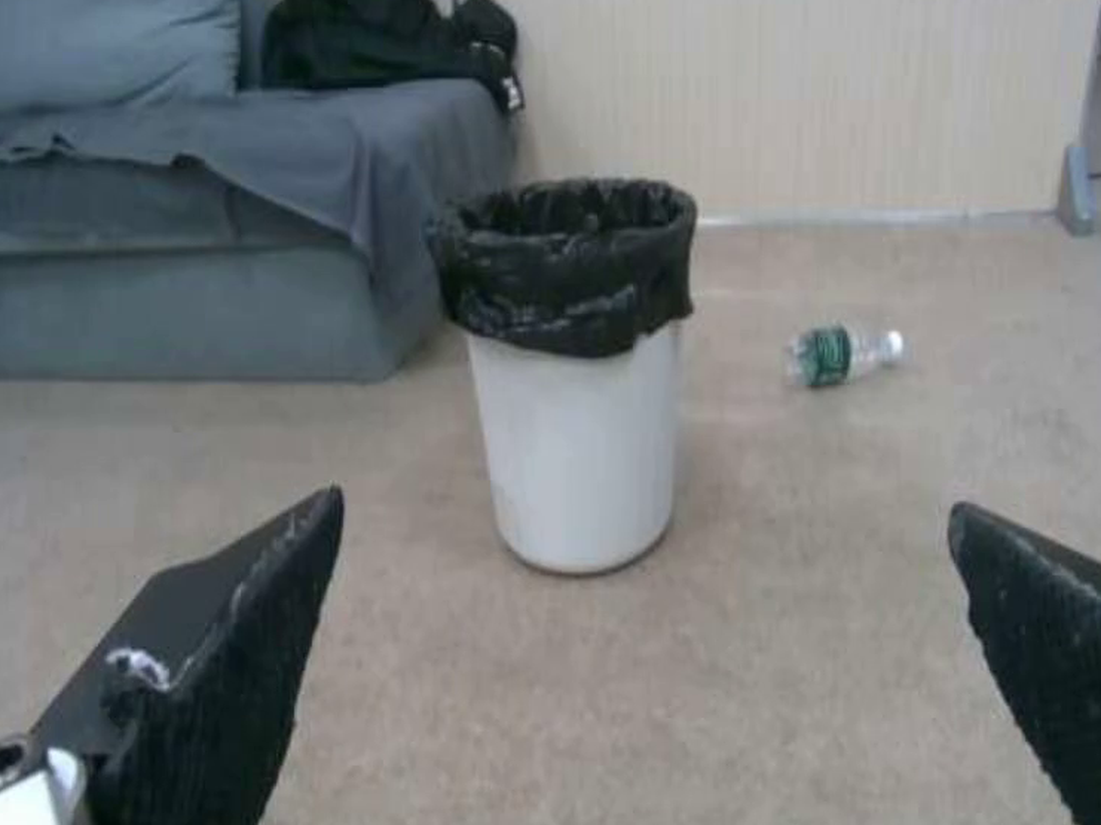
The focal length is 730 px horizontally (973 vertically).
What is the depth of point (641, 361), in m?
0.673
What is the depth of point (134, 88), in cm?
146.4
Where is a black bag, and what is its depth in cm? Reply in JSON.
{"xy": [574, 266], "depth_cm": 61.6}
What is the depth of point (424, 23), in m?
1.563
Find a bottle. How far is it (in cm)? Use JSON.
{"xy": [826, 356], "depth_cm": 100.6}
